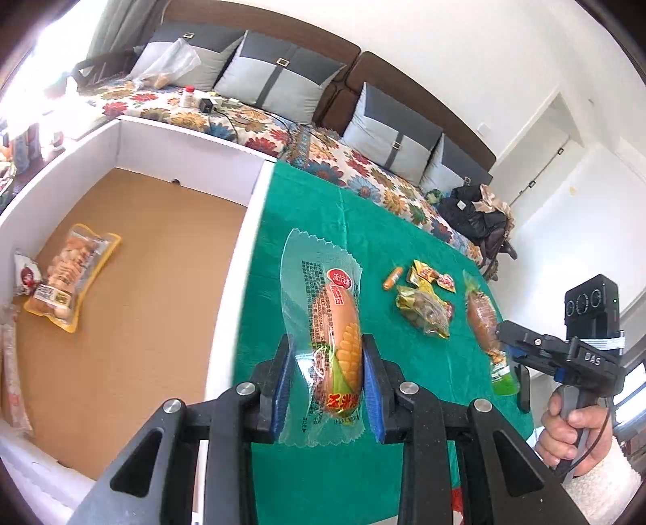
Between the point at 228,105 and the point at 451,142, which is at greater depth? the point at 451,142
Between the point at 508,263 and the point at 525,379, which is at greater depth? the point at 508,263
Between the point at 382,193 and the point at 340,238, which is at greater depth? the point at 382,193
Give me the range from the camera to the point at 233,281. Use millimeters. 200 mm
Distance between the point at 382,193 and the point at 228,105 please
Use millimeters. 824 mm
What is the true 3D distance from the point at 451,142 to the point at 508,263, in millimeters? 1618 mm
